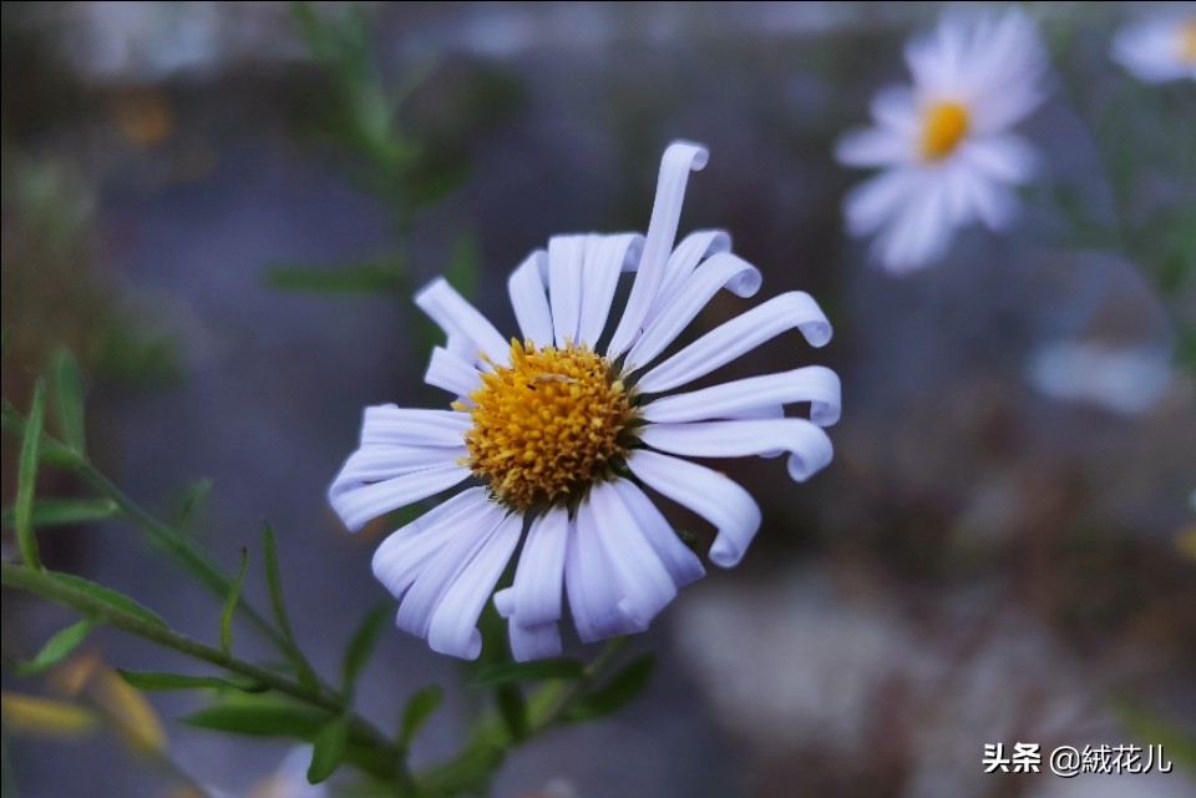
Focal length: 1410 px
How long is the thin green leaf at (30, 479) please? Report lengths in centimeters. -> Roughly 1.2 cm.
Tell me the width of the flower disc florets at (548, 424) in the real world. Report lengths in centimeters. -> About 1.2 cm, judging by the image.
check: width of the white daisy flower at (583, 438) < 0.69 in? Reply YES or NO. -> NO
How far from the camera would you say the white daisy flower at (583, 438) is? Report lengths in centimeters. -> It's about 10.1 cm away.
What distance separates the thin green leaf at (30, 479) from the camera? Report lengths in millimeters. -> About 89 mm.
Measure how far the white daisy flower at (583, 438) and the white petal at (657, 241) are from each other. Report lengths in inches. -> It comes to 0.6 in.
